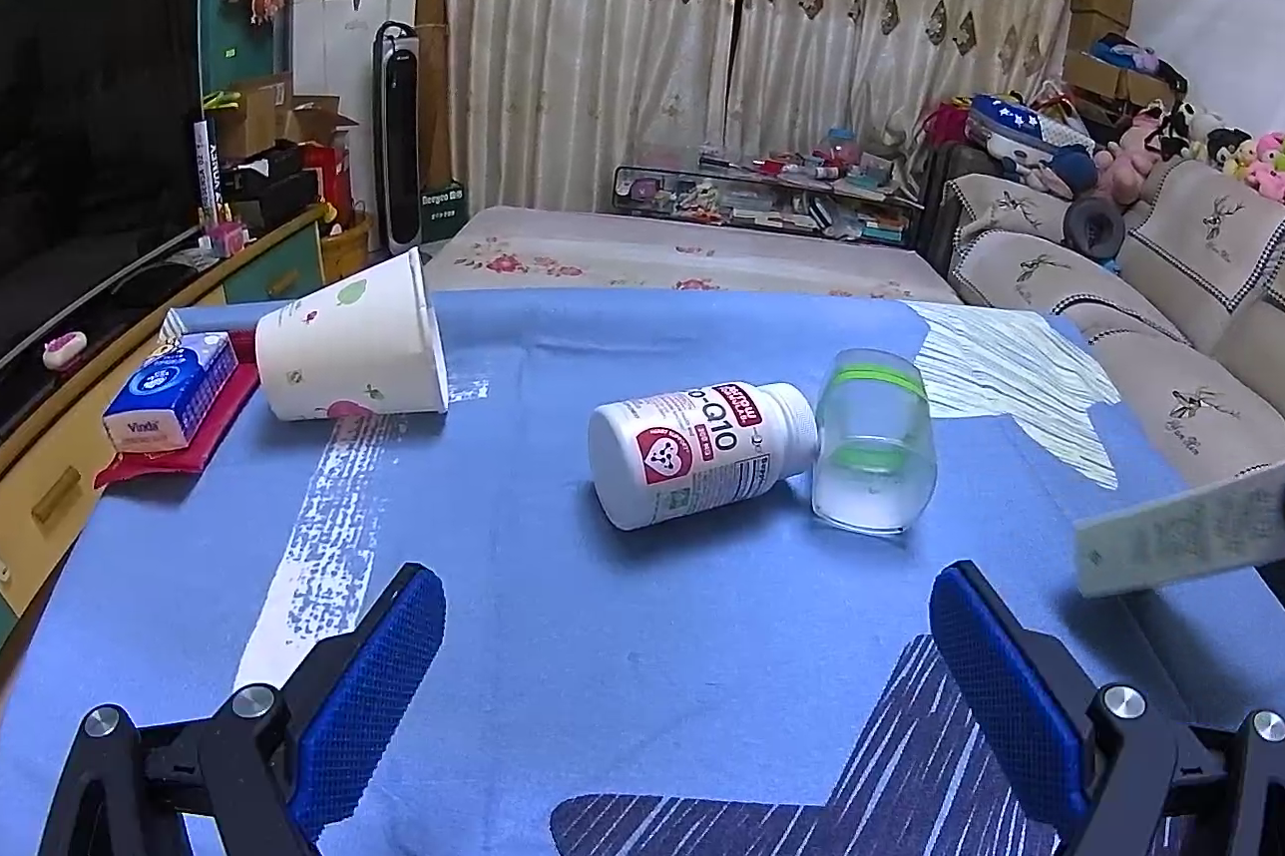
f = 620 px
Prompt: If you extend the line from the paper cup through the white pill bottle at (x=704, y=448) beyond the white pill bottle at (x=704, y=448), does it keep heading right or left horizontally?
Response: Right.

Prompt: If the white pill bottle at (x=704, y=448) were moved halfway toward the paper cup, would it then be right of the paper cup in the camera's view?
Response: Yes.

